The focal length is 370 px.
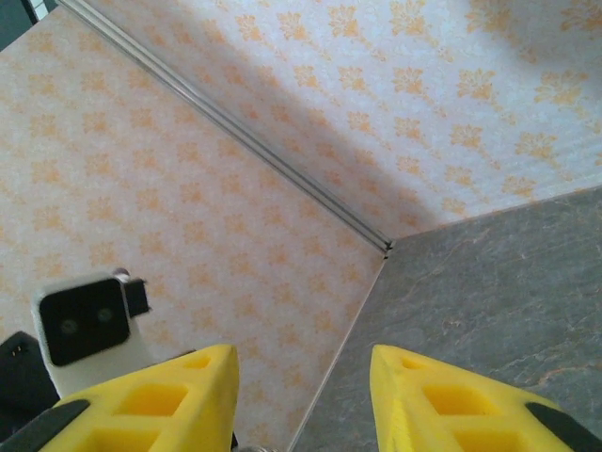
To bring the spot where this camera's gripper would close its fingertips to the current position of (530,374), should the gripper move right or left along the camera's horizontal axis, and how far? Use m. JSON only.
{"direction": "right", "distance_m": 0.257}

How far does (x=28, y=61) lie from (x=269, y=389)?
2.828ft

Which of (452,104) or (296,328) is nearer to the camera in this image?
(452,104)

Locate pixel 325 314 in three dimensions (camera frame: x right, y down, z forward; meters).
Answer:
(0.052, 0.225, 0.899)

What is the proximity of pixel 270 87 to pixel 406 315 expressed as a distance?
50.6 centimetres

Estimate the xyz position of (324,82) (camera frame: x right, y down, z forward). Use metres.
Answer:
(0.034, -0.239, 0.624)

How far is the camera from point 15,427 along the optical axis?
0.233m

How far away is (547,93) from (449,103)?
123 millimetres

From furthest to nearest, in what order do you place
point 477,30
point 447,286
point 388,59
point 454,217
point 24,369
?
1. point 454,217
2. point 447,286
3. point 388,59
4. point 477,30
5. point 24,369

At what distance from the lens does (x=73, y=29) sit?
2.614 feet

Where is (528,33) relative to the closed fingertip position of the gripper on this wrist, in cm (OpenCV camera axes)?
(24.4, -24.3, 30.6)

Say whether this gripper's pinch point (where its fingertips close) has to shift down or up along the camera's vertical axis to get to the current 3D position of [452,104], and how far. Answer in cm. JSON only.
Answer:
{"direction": "up", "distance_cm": 20.6}

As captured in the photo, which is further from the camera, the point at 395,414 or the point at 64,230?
the point at 64,230

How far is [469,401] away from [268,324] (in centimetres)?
80.4

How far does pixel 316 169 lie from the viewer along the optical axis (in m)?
0.875

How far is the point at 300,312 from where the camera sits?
87.6 cm

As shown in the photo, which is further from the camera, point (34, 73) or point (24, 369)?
point (34, 73)

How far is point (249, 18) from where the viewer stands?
1.947 ft

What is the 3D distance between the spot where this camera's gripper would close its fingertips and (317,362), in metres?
0.831

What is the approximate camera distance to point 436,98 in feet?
1.748

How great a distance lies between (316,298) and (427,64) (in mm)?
582

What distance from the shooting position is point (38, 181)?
28.49 inches

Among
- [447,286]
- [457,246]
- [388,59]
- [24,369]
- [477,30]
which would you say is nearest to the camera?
[24,369]

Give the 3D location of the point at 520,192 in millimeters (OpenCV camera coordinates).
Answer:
(350, -49, 592)

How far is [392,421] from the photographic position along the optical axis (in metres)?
0.073

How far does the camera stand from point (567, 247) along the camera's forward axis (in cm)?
48.1

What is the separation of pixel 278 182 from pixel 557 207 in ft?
1.905
